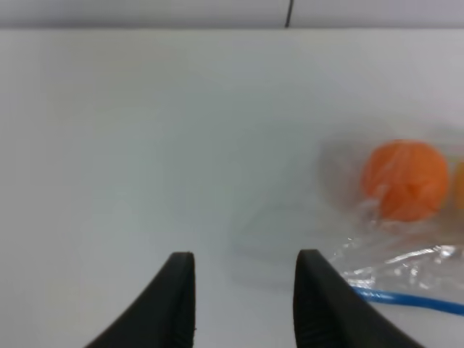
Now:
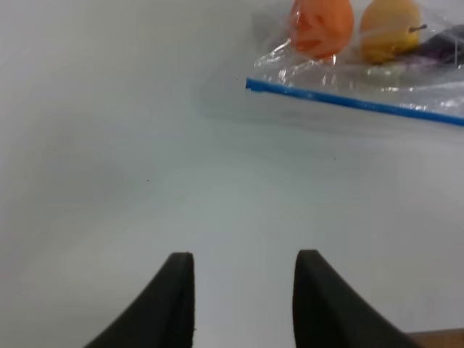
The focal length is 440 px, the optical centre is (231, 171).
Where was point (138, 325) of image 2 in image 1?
on the gripper
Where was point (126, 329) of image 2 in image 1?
on the gripper
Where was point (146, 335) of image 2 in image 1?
on the gripper
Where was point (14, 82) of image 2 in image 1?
[25, 338]
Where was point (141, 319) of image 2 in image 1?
on the gripper
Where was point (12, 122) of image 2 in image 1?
out of view
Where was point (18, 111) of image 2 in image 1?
out of view
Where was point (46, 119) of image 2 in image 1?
out of view
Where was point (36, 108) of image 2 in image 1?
out of view
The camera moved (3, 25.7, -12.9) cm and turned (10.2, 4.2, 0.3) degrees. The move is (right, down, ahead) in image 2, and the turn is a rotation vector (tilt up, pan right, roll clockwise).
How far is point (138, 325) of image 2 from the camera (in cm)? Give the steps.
In image 1: it moves with the camera, so can't triangulate
Estimated depth ≈ 7.6 cm
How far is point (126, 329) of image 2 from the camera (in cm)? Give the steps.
In image 1: it moves with the camera, so can't triangulate
Estimated depth ≈ 7.5 cm
